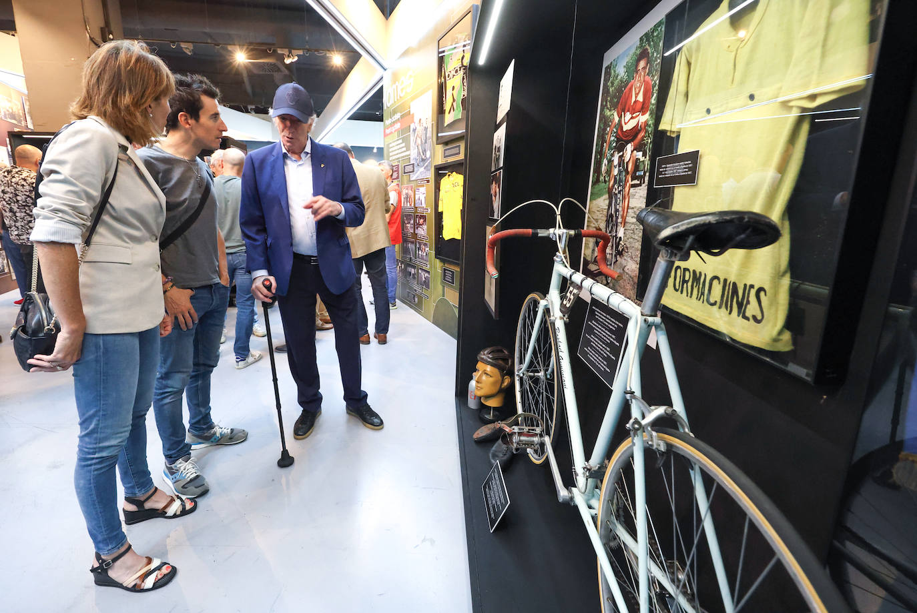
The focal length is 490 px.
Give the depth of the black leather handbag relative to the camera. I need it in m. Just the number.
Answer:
1.31
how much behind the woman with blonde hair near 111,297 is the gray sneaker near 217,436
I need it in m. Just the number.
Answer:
0.93
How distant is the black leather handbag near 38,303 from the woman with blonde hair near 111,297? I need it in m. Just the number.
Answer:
0.19
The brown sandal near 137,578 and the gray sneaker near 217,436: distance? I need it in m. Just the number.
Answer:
0.80
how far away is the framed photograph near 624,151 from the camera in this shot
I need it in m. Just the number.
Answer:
1.57
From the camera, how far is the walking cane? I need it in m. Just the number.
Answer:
2.08
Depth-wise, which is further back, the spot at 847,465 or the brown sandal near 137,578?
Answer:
brown sandal near 137,578
